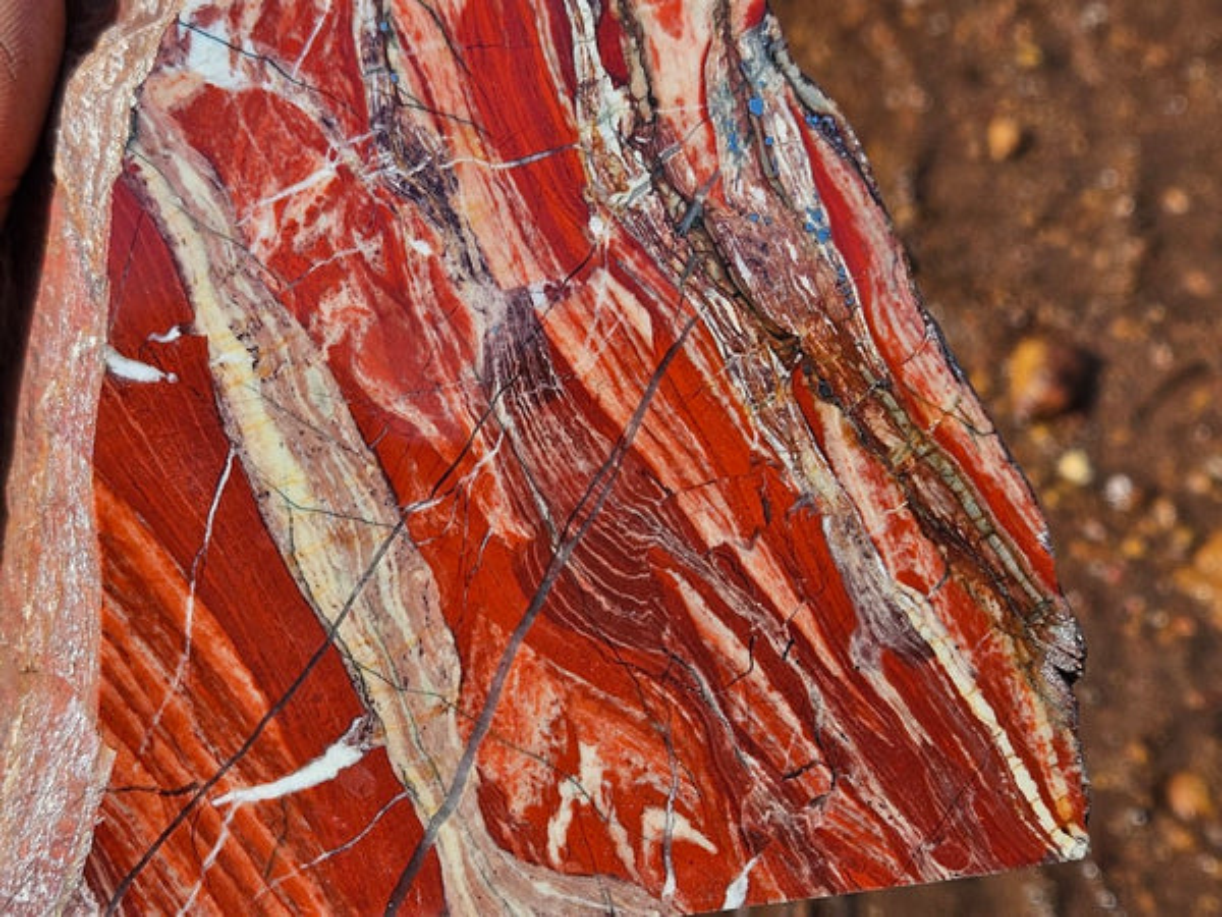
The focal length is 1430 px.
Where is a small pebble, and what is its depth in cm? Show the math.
Location: (1049, 378)
Edges: (1011, 386), (1094, 367)
Size in pixels = √((1094 - 1011)² + (386 - 367)²) = 85 px
Actual size ≈ 2.8 cm
Distance = focal length · actual size / size in pixels = 1430 · 2.8 / 85 = 47.1 cm
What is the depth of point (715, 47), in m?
0.422
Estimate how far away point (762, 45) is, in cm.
42.4
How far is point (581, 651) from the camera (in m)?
0.424
